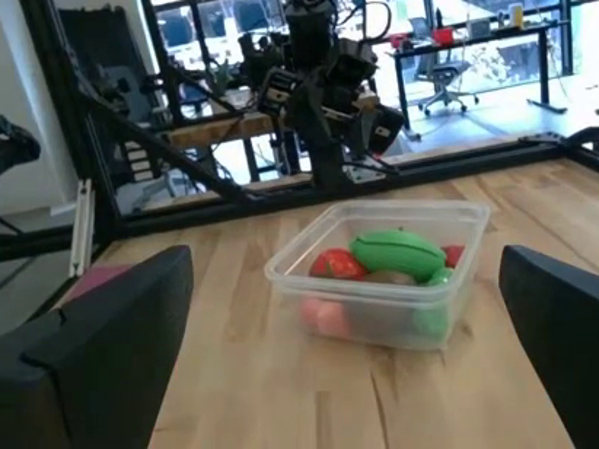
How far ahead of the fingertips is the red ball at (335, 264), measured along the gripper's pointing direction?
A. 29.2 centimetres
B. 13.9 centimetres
A. 29.2 centimetres
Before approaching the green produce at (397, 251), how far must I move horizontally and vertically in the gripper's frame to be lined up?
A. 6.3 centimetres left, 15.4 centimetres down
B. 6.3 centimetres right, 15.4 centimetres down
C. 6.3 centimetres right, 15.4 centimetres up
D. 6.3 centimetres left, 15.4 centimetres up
B. 6.3 centimetres right, 15.4 centimetres down
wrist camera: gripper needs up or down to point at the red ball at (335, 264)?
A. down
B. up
A. down
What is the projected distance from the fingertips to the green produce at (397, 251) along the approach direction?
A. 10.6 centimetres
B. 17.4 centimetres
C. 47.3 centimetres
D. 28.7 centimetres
D. 28.7 centimetres
